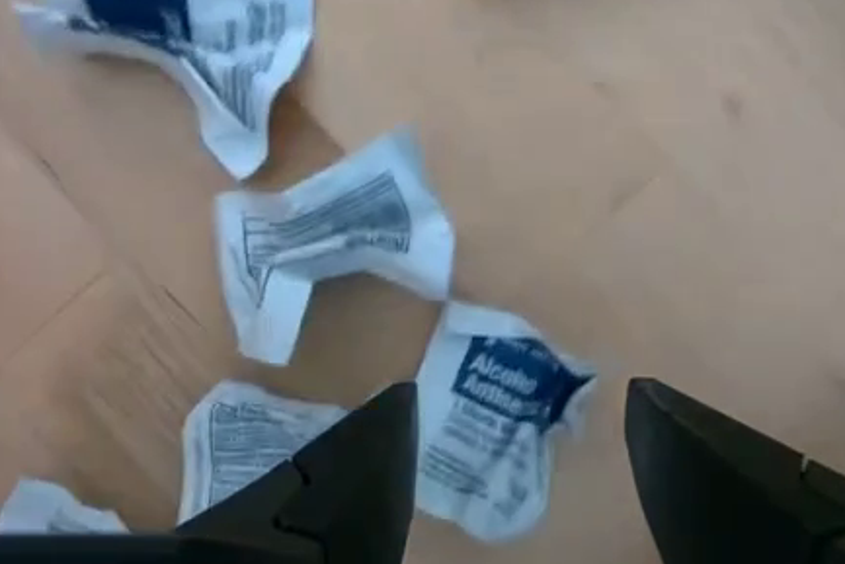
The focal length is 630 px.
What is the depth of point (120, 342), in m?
0.12
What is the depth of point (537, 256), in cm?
12.4
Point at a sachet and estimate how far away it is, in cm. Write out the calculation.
Position in the image: (492, 416)
Edges: (451, 522), (526, 323)
Size in pixels = sqrt((526 - 451)^2 + (522 - 323)^2) = 213 px
Actual size: about 4.2 cm
Distance from the camera = focal length * actual size / size in pixels = 630 * 4.2 / 213 = 12.4 cm
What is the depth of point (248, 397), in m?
0.12
